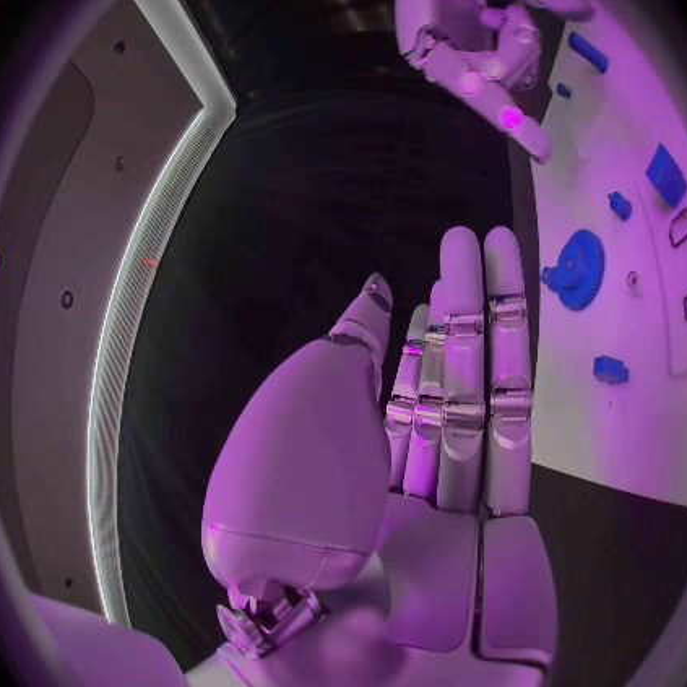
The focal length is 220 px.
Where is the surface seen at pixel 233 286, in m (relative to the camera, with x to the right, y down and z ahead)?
(-0.400, -0.168, 0.746)

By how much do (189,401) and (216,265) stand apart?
0.440m

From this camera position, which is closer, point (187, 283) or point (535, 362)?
point (535, 362)

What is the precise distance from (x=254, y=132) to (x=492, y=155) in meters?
1.086

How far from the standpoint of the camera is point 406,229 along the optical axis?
0.597 meters

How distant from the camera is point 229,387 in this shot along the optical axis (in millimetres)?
689

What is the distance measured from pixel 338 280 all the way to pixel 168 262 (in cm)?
96.2

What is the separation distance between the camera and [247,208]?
79.2cm

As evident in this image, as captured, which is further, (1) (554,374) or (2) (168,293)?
(2) (168,293)

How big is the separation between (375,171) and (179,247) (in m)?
0.958

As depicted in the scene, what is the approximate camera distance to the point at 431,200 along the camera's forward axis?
592 millimetres

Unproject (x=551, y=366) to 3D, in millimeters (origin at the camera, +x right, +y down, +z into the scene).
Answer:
(223, 16, 172)

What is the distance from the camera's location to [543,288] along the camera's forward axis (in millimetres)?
196

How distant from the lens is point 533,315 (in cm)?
20.6

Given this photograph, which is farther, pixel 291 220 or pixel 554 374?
pixel 291 220

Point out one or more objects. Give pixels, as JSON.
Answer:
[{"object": "gear", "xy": [578, 268]}, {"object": "board", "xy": [617, 429]}]

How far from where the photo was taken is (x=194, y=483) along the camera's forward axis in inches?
27.12

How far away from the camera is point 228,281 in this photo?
0.757m
